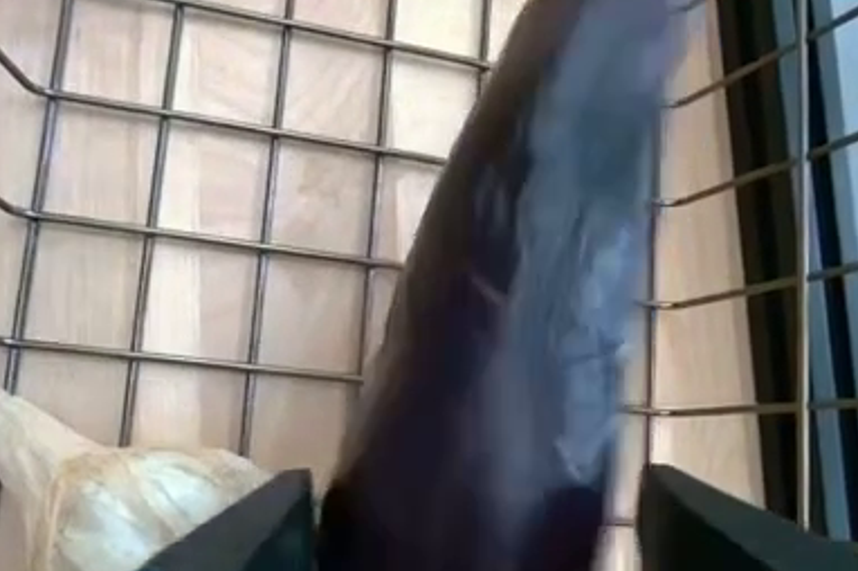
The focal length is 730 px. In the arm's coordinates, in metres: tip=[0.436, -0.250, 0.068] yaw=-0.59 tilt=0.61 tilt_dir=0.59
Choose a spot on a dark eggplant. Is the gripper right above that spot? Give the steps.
Dark eggplant: at (501, 412)
Going straight down, the gripper lands at: (467, 515)
Error right in the picture ≈ -0.004 m
Error up in the picture ≈ 0.012 m
Picture right, in the arm's axes = (cos(yaw), sin(yaw)) = (cos(-0.59), sin(-0.59)) = (0.831, -0.556)
Picture up, in the arm's axes = (-sin(yaw), cos(yaw)) = (0.556, 0.831)
Move = error right × picture right + error up × picture up = -0.004 × (0.831, -0.556) + 0.012 × (0.556, 0.831) = (0.003, 0.012) m
New position = tip + move = (0.436, -0.250) + (0.003, 0.012) = (0.439, -0.238) m
Length of the move = √(0.003² + 0.012²) = 0.012 m
Lined up (within 0.02 m)? 0.012 < 0.02, so yes
